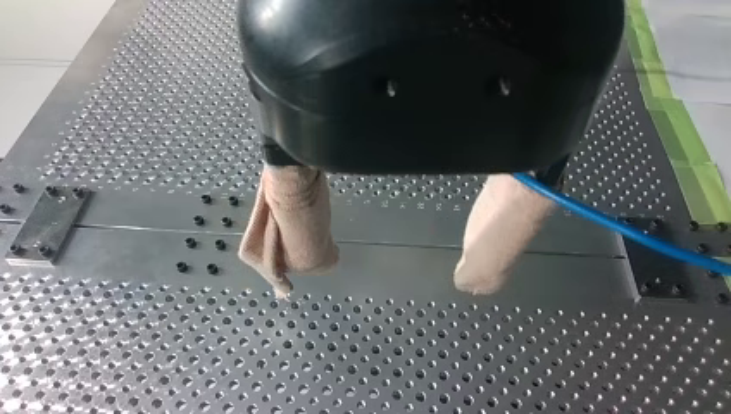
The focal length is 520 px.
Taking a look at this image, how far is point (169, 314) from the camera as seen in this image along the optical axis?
0.49m

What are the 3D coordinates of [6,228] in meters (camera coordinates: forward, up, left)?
(0.552, -0.006, 0.385)

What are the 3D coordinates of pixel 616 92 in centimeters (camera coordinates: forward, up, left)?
(70.5, 17.5, -32.8)

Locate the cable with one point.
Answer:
[606, 218]

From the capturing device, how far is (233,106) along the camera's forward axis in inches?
26.85

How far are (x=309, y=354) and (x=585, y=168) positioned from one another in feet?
1.26

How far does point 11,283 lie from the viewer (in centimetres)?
51.1

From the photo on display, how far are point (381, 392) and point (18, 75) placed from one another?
6.533ft

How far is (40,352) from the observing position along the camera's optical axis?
0.47 meters

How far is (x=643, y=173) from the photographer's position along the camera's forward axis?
612 millimetres

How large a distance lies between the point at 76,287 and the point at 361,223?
28.6 cm

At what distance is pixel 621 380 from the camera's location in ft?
1.49

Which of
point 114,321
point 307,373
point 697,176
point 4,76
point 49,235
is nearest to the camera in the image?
point 307,373

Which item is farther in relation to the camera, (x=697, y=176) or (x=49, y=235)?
(x=697, y=176)

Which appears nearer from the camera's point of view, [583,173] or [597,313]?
[597,313]

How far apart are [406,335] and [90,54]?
2.017 feet

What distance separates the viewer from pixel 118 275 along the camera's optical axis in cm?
51.7

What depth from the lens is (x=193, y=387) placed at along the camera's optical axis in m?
0.45
